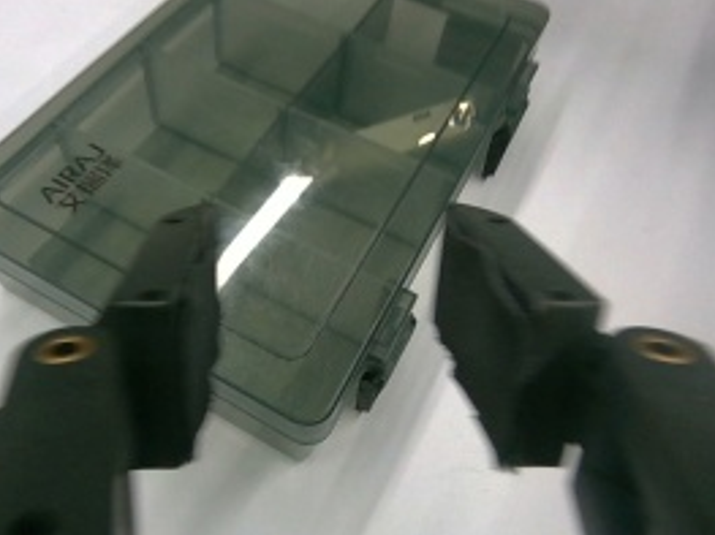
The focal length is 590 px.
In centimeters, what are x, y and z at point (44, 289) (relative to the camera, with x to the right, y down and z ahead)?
(-9.1, 0.6, 16.3)

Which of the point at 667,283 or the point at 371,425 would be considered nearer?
the point at 371,425

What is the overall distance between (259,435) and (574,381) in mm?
122

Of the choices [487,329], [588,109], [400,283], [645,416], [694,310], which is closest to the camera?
[645,416]

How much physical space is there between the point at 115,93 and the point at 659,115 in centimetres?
24.9

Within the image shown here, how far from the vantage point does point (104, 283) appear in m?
0.158

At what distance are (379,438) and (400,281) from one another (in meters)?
0.057

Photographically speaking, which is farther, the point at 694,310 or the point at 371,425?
the point at 694,310

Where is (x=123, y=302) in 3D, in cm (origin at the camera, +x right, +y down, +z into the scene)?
(-3.1, 0.5, 7.5)

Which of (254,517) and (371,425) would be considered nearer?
(254,517)

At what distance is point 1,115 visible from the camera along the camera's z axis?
0.799ft

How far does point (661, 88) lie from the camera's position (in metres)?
0.312

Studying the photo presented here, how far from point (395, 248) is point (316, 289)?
0.087 ft

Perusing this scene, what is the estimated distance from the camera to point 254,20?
248 millimetres

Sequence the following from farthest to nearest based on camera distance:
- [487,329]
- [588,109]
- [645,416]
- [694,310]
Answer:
1. [588,109]
2. [694,310]
3. [487,329]
4. [645,416]

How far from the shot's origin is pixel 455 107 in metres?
0.211

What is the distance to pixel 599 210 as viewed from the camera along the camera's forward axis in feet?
0.853

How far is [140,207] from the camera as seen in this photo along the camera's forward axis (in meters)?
0.176

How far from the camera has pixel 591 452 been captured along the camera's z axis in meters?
0.082

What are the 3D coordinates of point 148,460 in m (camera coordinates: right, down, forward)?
(-0.031, 0.028, 0.083)

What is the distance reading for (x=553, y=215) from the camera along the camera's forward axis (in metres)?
0.255

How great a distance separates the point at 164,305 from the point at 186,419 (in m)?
0.018
